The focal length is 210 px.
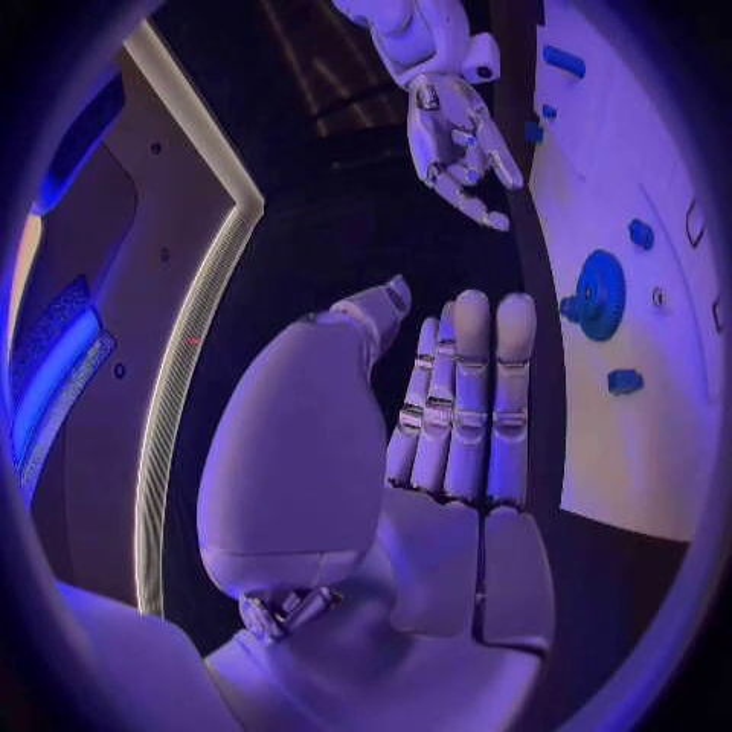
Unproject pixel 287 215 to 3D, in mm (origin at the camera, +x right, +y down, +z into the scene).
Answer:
(-580, -854, 1231)

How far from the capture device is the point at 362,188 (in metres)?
1.070

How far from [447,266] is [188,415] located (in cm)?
154.2

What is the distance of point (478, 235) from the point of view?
740 mm

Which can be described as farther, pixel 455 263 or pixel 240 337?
pixel 240 337

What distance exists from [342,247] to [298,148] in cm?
94.9

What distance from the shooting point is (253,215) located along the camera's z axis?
1.319 meters

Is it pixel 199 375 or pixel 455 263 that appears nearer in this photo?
pixel 455 263

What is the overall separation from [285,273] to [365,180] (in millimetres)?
687

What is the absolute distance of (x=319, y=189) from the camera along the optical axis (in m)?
1.217

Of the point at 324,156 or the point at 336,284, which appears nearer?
the point at 336,284

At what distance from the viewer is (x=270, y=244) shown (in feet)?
3.842

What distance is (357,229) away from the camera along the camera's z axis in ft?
3.140

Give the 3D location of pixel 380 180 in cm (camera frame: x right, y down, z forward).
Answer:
(6.4, -90.1, 104.8)

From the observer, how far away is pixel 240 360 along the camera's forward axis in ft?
3.047

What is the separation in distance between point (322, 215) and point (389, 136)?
26.51 inches

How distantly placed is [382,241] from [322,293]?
0.335 metres

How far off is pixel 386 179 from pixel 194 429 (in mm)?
1635

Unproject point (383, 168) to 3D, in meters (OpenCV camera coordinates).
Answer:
(0.088, -1.021, 1.084)

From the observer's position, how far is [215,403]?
0.902m

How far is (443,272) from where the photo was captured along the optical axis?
742 mm
